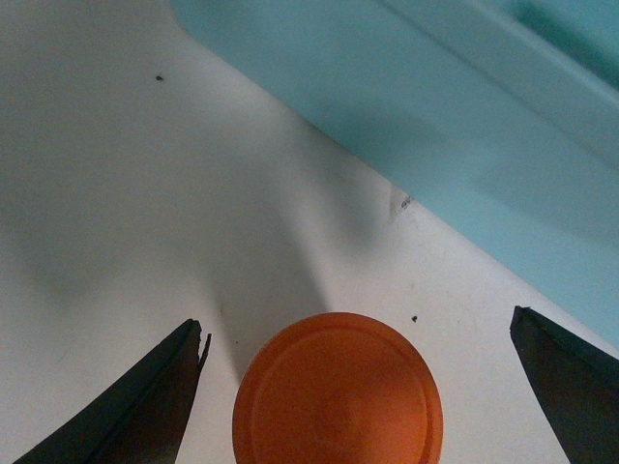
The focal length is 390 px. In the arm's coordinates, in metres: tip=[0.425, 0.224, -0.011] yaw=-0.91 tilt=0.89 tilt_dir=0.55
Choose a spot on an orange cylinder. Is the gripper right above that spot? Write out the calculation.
Orange cylinder: pixel (338, 396)
Spot straight below the gripper: (340, 322)
Offset right in the picture ≈ -0.004 m
Offset up in the picture ≈ -0.018 m
Picture right, in the arm's axes = (cos(yaw), sin(yaw)) = (cos(-0.91), sin(-0.91)) = (0.614, -0.790)
Picture up, in the arm's axes = (-sin(yaw), cos(yaw)) = (0.790, 0.614)
Move = offset right × picture right + offset up × picture up = -0.004 × (0.614, -0.790) + (-0.018) × (0.790, 0.614) = (-0.017, -0.008) m
Goal = tip + move = (0.425, 0.224) + (-0.017, -0.008) = (0.408, 0.216) m
Distance to move = √((-0.017)² + (-0.008)²) = 0.019 m
Lined up (within 0.02 m)? 0.019 < 0.02, so yes
